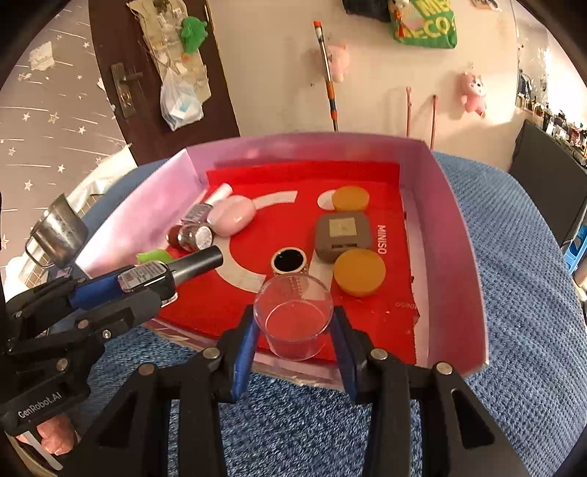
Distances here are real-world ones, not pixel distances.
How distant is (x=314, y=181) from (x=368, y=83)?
1075 millimetres

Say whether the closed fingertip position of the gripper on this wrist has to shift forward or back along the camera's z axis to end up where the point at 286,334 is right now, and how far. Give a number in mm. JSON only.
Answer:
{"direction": "back", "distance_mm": 33}

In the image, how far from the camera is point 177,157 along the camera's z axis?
266 millimetres

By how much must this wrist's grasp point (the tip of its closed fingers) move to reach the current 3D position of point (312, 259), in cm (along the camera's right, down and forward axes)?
(1.5, -3.3, 6.4)

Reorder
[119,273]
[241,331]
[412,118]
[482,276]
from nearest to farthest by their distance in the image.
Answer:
[241,331] < [119,273] < [482,276] < [412,118]

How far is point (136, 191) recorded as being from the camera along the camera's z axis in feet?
0.711

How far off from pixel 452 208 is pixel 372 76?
3.859 ft

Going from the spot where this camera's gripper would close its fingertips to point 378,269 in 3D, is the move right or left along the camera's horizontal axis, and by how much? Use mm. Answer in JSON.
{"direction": "right", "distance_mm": 59}

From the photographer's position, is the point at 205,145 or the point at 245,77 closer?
the point at 205,145

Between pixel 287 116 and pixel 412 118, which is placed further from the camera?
pixel 287 116

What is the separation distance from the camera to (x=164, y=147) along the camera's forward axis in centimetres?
80.8

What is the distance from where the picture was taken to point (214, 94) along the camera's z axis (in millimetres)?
1005

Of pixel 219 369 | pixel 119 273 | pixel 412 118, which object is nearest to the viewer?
pixel 219 369

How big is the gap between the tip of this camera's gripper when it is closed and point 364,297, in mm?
59

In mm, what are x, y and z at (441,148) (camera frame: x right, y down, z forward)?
(849, -614, 981)

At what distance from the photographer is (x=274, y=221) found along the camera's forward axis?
0.771ft

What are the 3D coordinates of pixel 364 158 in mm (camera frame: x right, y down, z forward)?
(78, -107, 226)

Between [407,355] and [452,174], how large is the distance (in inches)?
11.00

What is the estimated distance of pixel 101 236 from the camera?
0.179 m

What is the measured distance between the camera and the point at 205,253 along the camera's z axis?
151 millimetres

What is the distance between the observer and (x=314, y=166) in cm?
24.7

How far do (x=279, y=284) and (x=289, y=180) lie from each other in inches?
7.44

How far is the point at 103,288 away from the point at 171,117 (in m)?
0.940

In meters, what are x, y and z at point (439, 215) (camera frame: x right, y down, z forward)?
(0.112, -0.030, 0.145)

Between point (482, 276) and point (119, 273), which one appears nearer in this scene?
point (119, 273)

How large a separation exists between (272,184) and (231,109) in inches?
51.77

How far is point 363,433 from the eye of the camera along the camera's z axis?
0.099 metres
